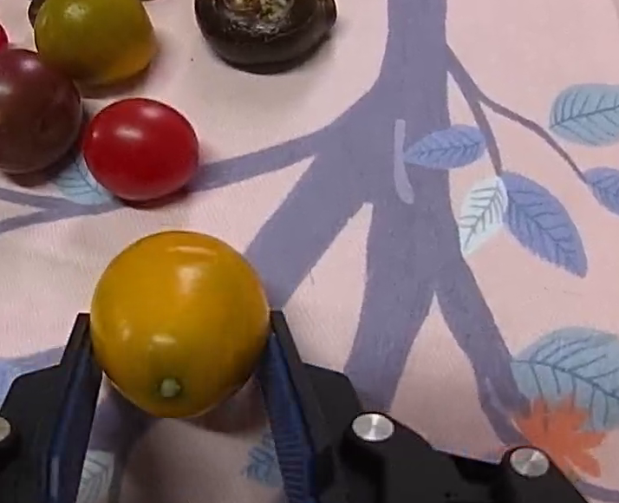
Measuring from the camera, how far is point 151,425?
4.74 inches

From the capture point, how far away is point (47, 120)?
0.456ft

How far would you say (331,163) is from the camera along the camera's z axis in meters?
0.16

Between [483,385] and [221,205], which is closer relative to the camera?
[483,385]

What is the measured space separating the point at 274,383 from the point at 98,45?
121 mm

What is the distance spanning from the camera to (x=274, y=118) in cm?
16.5

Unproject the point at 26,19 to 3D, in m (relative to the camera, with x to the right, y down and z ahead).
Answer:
(-0.124, -0.104, 0.197)

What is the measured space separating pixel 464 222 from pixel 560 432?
0.206ft

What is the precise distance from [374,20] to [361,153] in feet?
0.20

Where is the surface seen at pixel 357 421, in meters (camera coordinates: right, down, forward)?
(0.008, 0.027, 0.081)

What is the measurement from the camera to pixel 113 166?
13.7cm

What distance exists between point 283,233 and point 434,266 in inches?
1.65

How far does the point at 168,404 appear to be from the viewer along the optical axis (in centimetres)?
9.6

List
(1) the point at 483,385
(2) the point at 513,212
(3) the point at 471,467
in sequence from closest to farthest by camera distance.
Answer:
(3) the point at 471,467, (1) the point at 483,385, (2) the point at 513,212

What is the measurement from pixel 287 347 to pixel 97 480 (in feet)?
0.20

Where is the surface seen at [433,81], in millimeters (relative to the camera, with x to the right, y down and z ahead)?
(43, -55, 169)

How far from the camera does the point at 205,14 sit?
16.6cm

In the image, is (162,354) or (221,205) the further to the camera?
(221,205)

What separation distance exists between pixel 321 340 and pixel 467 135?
0.08m

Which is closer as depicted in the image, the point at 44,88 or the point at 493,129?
the point at 44,88

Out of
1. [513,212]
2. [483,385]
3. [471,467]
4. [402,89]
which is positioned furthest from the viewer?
[402,89]

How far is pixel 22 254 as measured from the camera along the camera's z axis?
0.14 metres

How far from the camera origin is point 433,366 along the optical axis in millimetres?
127
